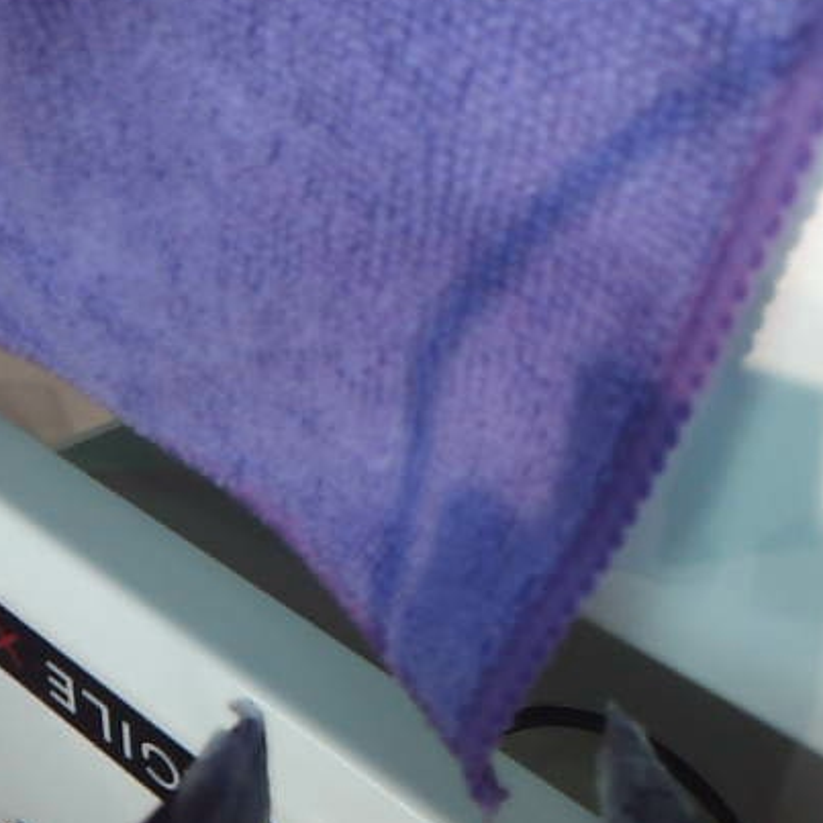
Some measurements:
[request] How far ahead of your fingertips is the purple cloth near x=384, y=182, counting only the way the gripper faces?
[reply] 3.7 cm
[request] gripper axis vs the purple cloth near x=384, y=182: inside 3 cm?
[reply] no
